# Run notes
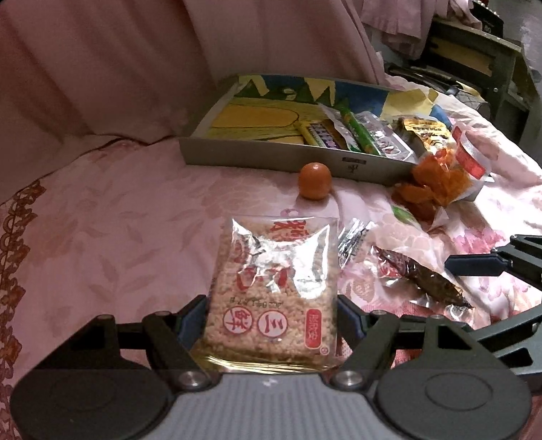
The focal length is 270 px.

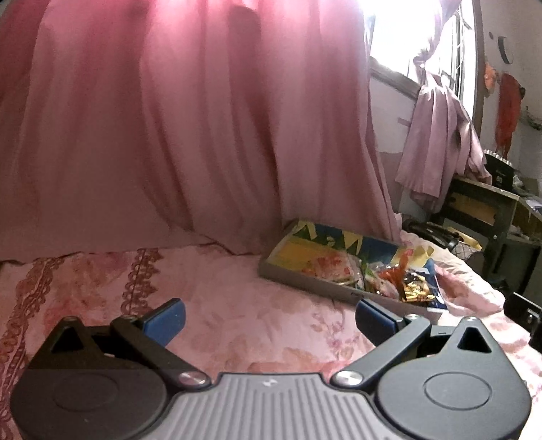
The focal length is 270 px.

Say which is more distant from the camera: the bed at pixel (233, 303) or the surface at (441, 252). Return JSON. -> {"value": "surface at (441, 252)"}
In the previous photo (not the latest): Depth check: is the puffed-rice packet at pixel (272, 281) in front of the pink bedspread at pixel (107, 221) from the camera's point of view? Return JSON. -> {"value": true}
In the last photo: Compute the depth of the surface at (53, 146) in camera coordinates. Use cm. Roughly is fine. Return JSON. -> {"value_cm": 39}
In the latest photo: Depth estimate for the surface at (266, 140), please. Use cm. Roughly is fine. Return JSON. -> {"value_cm": 60}
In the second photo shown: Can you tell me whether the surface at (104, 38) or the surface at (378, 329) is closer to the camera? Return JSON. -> {"value": "surface at (378, 329)"}
